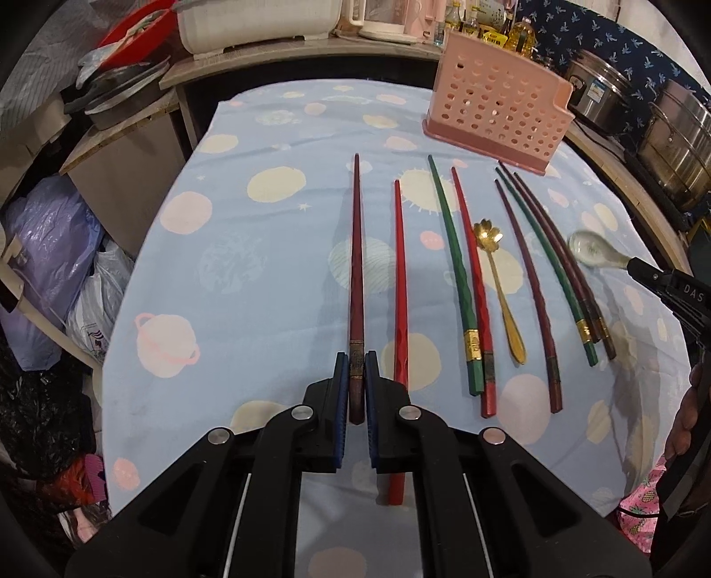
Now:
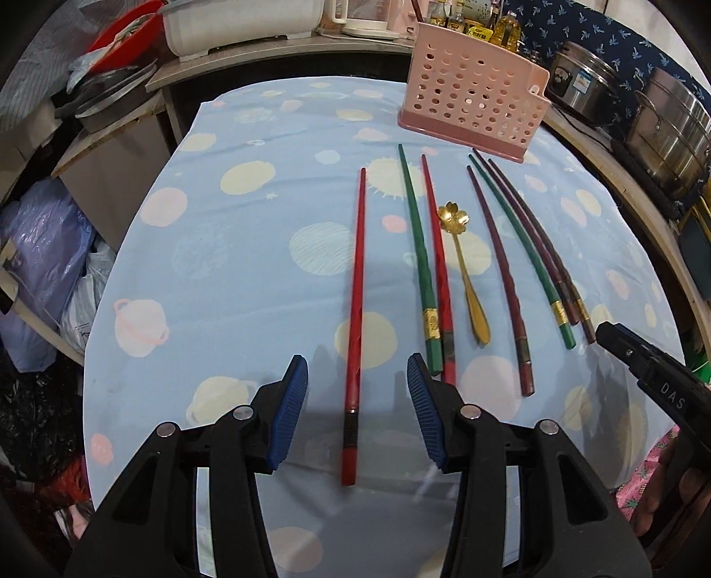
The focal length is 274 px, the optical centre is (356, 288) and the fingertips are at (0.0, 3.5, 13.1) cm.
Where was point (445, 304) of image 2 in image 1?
[484, 324]
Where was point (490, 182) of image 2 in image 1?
[518, 198]
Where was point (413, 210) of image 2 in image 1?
[449, 226]
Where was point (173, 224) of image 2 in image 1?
[197, 232]
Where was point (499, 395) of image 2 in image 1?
[532, 413]
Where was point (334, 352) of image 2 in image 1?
[381, 375]
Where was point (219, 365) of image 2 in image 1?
[256, 388]
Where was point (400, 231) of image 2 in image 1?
[438, 248]
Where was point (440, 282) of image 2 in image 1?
[479, 302]
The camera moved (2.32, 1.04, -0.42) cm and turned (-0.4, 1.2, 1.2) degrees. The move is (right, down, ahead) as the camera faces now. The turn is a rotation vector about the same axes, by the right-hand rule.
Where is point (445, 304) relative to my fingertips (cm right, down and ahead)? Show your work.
Match in image 1: (484, 324)
Lens distortion: too large to triangulate
Depth by eye ≈ 16.6 cm
Right of the camera ≈ 5.6 cm
Down from the camera ≈ 1.0 cm
Offset = (right, down, depth) - fingertips = (5.6, 1.0, 16.6) - (0.0, 3.5, 13.1) = (5.6, -2.5, 3.5) cm
Between the fingers? no
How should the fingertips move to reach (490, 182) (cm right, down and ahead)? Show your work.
Match in image 1: (518, 198)
Lens distortion: too large to triangulate
Depth by eye ≈ 25.2 cm
Right of the camera ≈ 14.4 cm
Down from the camera ≈ -11.3 cm
Offset = (right, down, depth) - fingertips = (14.4, -11.3, 25.2) - (0.0, 3.5, 13.1) = (14.4, -14.8, 12.1) cm
Between the fingers? no
